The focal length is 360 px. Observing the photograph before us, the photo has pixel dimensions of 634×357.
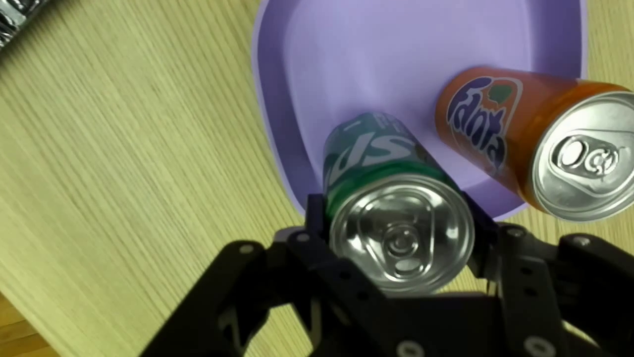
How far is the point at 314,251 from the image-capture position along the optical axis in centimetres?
11.1

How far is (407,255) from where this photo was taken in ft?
0.473

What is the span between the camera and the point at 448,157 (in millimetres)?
249

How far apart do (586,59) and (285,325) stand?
27.4 cm

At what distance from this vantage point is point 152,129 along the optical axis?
236mm

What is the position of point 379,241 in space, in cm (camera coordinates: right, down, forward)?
(2.3, 2.7, 14.4)

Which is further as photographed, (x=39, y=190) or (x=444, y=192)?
(x=39, y=190)

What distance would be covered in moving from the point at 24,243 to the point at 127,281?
0.245ft

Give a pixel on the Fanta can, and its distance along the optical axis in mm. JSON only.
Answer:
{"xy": [530, 134], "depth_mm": 143}

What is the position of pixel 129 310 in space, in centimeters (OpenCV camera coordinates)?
(-15.0, 10.7, 28.4)

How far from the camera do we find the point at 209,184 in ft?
0.823

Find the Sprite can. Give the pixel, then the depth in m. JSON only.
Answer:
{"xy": [396, 203], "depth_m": 0.141}

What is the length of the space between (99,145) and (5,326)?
134.7 centimetres

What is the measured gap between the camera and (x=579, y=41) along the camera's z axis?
201 mm

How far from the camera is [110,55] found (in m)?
0.219

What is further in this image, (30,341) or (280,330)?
(30,341)

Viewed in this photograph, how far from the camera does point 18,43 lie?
0.214 metres

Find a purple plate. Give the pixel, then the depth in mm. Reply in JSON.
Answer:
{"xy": [406, 45], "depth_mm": 222}

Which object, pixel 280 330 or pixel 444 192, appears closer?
pixel 444 192
